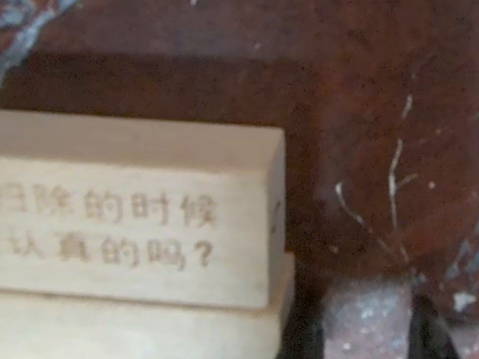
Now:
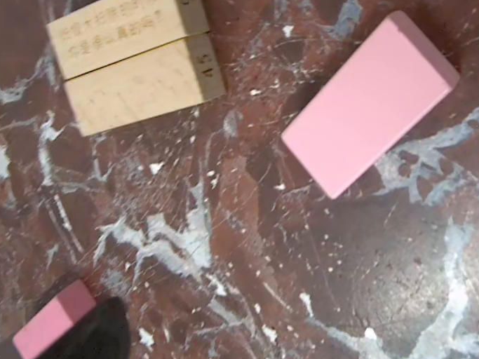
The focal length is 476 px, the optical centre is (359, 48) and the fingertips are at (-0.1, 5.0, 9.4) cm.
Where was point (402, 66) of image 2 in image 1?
out of view
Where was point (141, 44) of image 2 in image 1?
[130, 287]
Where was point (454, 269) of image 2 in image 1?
out of view
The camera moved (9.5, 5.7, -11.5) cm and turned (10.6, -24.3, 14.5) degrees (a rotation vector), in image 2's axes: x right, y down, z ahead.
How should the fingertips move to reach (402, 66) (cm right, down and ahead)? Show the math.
Match in image 1: out of view, so can't triangulate
Depth ≈ 14.9 cm
Right of the camera = (x - centre x) * depth / focal length = (402 - 359) * 14.9 / 476 = 1.3 cm
Down from the camera = (y - centre y) * depth / focal length = (66 - 48) * 14.9 / 476 = 0.6 cm
Offset = (right, down, depth) - fingertips = (1.3, 0.6, 14.9) - (-0.1, 5.0, 9.4) = (1.4, -4.4, 5.5) cm
Would the fingertips close on that exact spot? no
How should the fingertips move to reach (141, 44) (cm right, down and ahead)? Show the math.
Match in image 1: (130, 287)
Lens distortion: small
Corrected for the turn = (130, 287) rotated by (-10.6, 24.3, -14.5) degrees = (411, 412)
Parallax in y = 412 - 44 = 368 px
Pixels from centre = 412 - 48 = 364 px
Depth = (focal length * move down - pixels from centre * move ahead) / parallax = (476 * 5.7 - 364 * (-11.5)) / 368 = (2713.2 - (-4186)) / 368 = 6899.2 / 368 = 18.7 cm
Right of the camera = (x - centre x) * depth / focal length = (141 - 359) * 18.7 / 476 = -8.6 cm
Down from the camera = (y - centre y) * depth / focal length = (44 - 48) * 18.7 / 476 = -0.2 cm
Offset = (right, down, depth) - fingertips = (-8.6, -0.2, 18.7) - (-0.1, 5.0, 9.4) = (-8.5, -5.2, 9.3) cm
Would the fingertips close on that exact spot? no
